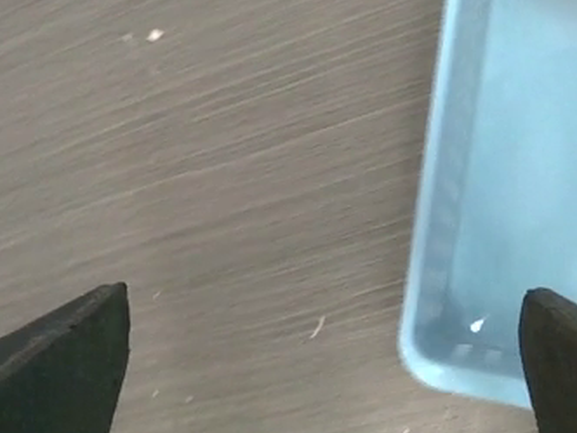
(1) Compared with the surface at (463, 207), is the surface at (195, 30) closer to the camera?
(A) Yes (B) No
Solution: (B)
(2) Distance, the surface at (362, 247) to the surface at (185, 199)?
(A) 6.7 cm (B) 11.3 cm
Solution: (B)
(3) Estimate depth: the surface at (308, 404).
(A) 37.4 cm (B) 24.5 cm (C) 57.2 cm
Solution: (A)
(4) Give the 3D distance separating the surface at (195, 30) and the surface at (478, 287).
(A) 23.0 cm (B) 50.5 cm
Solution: (A)
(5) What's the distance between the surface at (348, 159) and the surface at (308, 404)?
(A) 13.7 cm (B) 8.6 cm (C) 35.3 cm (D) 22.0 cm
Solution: (A)
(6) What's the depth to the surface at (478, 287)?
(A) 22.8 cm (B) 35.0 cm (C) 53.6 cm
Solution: (B)
